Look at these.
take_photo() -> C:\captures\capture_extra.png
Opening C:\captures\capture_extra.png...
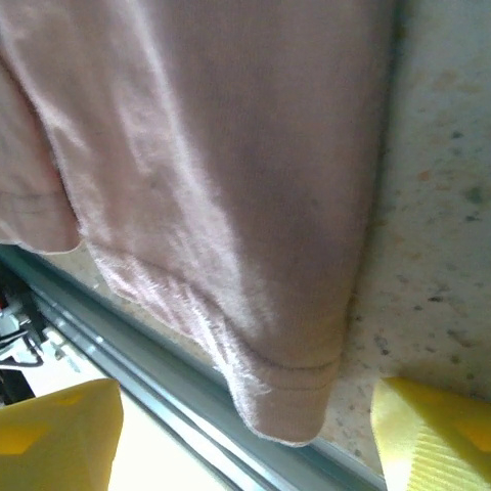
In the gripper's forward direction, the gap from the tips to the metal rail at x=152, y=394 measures 10 cm.
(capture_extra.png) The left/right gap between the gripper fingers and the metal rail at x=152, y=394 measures 5 cm to the left.
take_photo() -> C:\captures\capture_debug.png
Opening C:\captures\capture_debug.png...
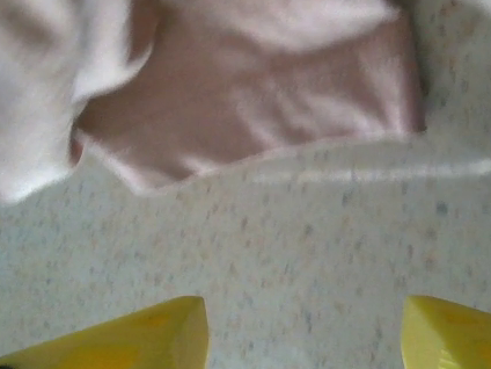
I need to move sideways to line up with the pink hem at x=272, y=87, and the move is 1 cm to the left.
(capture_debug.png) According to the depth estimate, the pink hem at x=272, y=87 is 13 cm from the camera.
